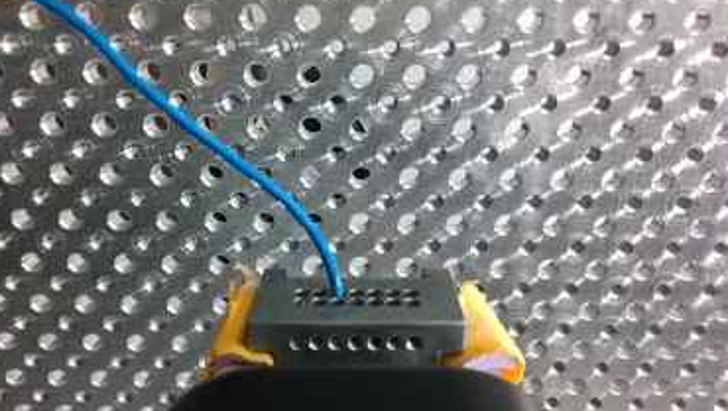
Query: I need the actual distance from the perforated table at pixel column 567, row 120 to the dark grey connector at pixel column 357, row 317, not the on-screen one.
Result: roughly 15.0cm
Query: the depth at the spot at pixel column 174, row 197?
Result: roughly 24.1cm
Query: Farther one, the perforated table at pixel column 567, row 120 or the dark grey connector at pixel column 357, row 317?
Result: the perforated table
